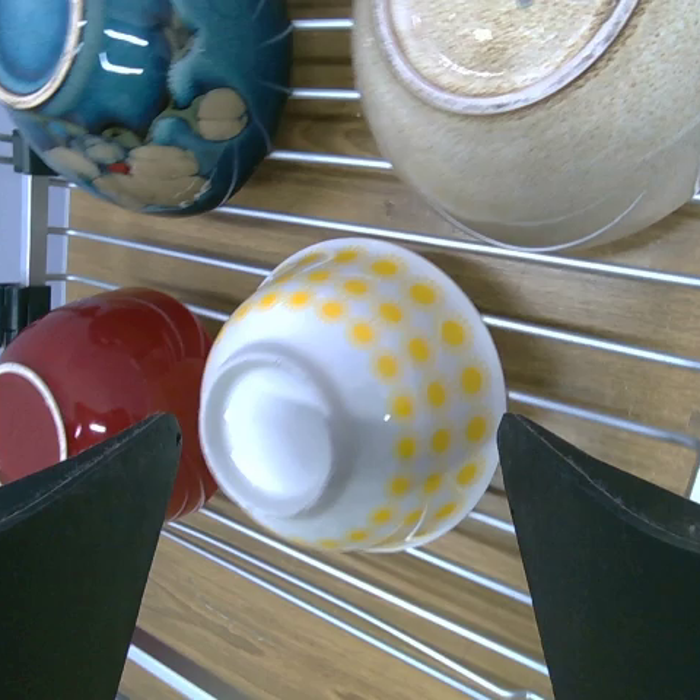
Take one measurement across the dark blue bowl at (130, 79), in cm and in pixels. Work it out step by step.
Actual size: about 9.5 cm
Edges: (6, 108), (280, 108)
Size in pixels = 280 - 6 = 274 px
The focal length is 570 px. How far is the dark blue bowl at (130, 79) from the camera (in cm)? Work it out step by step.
Distance = focal length * actual size / size in pixels = 570 * 9.5 / 274 = 19.8 cm
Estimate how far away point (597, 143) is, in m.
0.125
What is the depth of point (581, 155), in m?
0.127
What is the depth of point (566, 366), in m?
0.227
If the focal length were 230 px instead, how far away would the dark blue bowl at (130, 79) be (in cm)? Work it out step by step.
Distance = focal length * actual size / size in pixels = 230 * 9.5 / 274 = 8.0 cm
